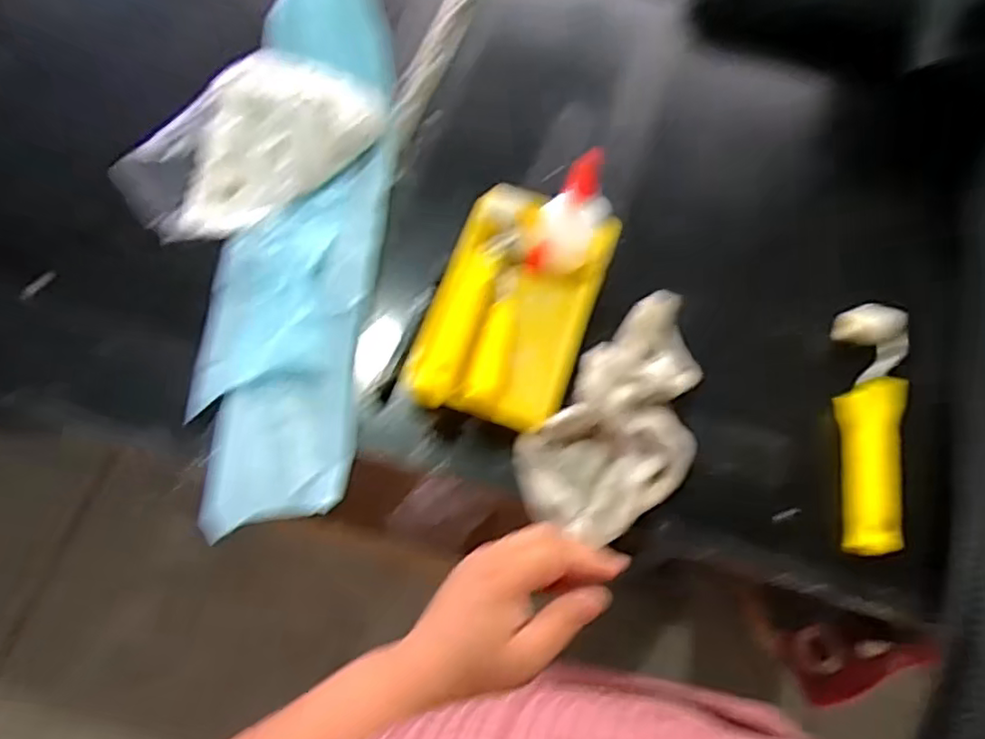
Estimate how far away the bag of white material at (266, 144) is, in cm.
56.5
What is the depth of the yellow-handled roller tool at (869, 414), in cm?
50.8
